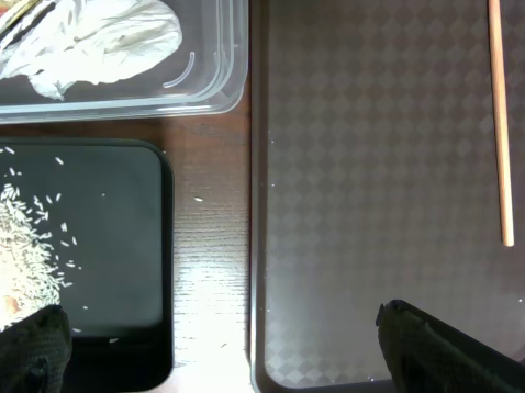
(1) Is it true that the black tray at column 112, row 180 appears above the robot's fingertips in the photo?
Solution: Yes.
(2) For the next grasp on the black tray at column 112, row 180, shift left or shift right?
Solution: Left.
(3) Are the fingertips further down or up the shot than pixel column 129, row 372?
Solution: Up.
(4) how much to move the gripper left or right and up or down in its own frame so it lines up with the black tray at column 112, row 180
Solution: Left by 7.9 cm, down by 3.2 cm.
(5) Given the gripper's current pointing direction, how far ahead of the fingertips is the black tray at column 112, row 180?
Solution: Approx. 16.8 cm.
